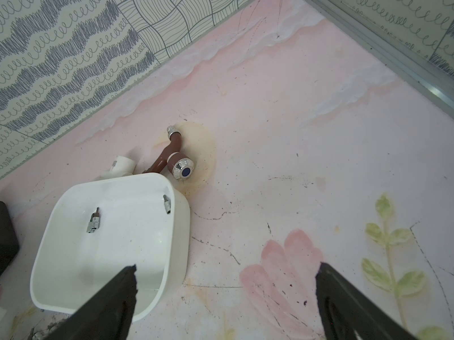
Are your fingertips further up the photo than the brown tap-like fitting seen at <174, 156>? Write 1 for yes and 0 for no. 0
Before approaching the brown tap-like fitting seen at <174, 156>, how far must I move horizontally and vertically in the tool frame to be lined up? left 0.082 meters / down 0.037 meters
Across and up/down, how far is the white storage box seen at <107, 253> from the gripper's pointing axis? left 0.203 meters / down 0.184 meters
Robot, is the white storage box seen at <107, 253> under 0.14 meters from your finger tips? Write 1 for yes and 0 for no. 0
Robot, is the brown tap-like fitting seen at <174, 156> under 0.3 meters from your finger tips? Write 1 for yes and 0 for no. 1
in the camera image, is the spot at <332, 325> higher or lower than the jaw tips lower
